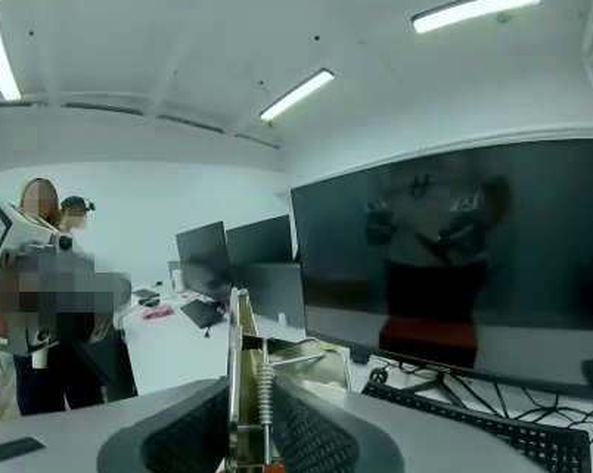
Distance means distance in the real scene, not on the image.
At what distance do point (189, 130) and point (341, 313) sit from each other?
13.762 feet

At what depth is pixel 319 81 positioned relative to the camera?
2380 mm

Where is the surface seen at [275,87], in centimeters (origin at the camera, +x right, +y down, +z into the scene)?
(-25.3, -232.8, 322.3)

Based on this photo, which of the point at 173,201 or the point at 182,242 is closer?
the point at 182,242

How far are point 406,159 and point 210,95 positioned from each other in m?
3.808

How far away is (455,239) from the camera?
1.066 feet

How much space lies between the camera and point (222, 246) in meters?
0.920

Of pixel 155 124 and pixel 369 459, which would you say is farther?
pixel 155 124

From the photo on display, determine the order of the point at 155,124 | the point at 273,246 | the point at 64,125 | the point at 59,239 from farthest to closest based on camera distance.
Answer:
the point at 155,124
the point at 64,125
the point at 273,246
the point at 59,239

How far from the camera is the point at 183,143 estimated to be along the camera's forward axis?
342.9cm

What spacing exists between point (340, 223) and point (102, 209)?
3.355 meters

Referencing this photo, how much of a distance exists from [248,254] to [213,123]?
12.004ft

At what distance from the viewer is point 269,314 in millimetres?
954

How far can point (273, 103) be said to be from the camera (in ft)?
9.200

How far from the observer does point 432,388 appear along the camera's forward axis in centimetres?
39.5

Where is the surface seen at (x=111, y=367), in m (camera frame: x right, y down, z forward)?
(-0.669, 0.474, 0.552)

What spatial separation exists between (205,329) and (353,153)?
11.962ft

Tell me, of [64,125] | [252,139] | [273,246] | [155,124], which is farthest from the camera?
[252,139]

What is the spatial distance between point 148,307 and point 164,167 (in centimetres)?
279.8

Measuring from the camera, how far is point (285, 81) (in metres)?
3.116

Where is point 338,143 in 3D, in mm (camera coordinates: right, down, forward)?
(757, -1624, 3890)

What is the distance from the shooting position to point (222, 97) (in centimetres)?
326.9
